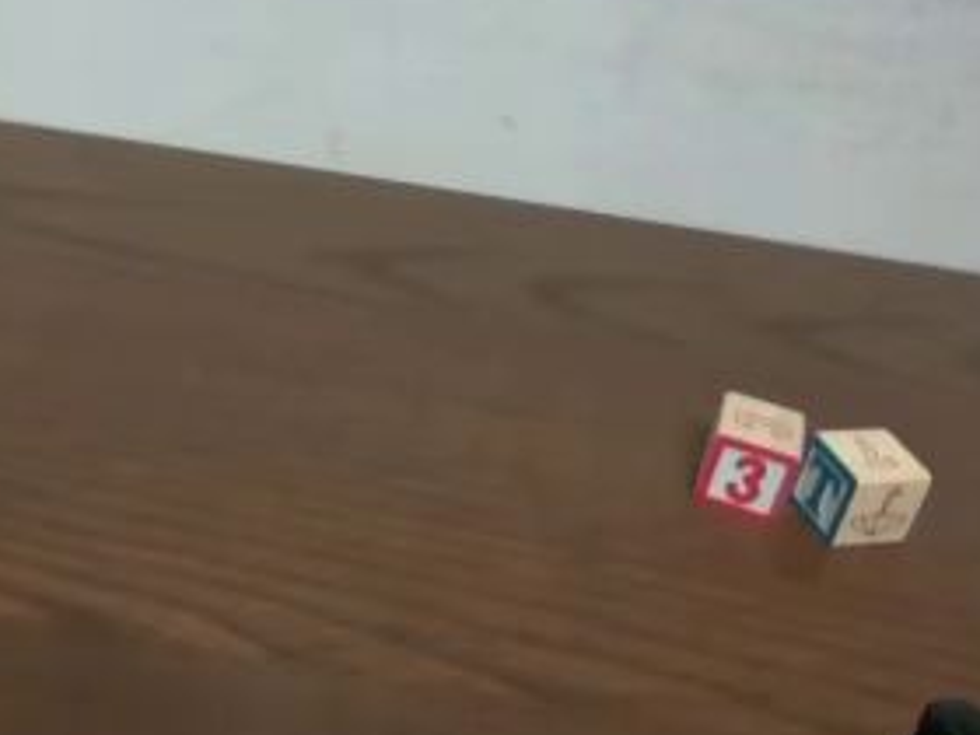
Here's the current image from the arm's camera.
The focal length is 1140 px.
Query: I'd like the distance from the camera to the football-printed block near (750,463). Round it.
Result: That's 39 cm.
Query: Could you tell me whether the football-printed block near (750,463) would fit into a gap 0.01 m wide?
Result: Nope
